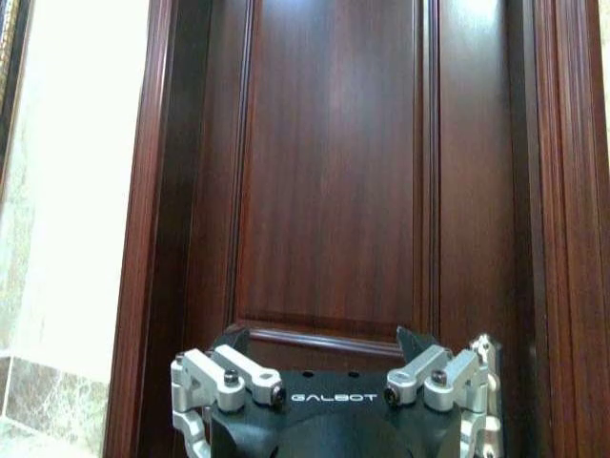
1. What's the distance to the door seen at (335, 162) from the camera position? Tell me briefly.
Depth: 647 millimeters.
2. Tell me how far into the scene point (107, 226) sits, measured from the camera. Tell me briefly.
Maybe 747 millimeters.
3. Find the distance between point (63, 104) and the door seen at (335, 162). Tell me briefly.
About 822 millimeters, straight-line.
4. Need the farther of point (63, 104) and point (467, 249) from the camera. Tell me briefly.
Point (63, 104) is deeper.
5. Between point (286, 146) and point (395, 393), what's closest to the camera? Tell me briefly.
Going with point (395, 393).
